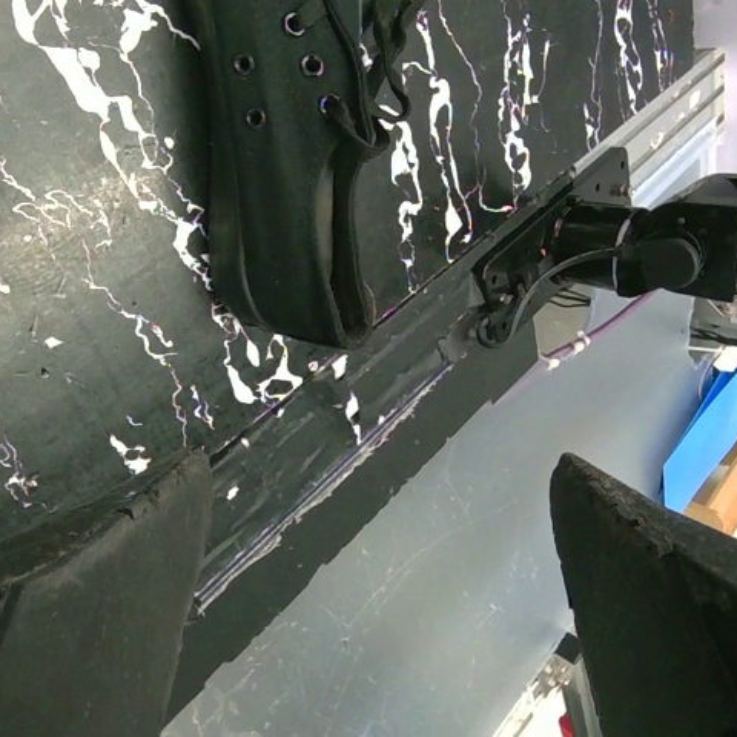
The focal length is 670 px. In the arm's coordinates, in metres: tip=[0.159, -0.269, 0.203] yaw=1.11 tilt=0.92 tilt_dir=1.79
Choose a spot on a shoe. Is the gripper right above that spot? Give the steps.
Shoe: pixel (298, 115)
Going straight down, the gripper lands at: (58, 307)
Error right in the image: about 0.084 m
Error up in the image: about 0.074 m
Image right, in the arm's axes = (cos(yaw), sin(yaw)) = (cos(1.11), sin(1.11)) = (0.445, 0.896)
Image up, in the arm's axes = (-sin(yaw), cos(yaw)) = (-0.896, 0.445)
Move = error right * image right + error up * image up = 0.084 * (0.445, 0.896) + 0.074 * (-0.896, 0.445) = (-0.029, 0.108) m
New position = tip + move = (0.159, -0.269) + (-0.029, 0.108) = (0.130, -0.161) m
Distance to move = sqrt((-0.029)^2 + 0.108^2) = 0.112 m
Lined up (within 0.02 m)? 0.112 >= 0.02, so no
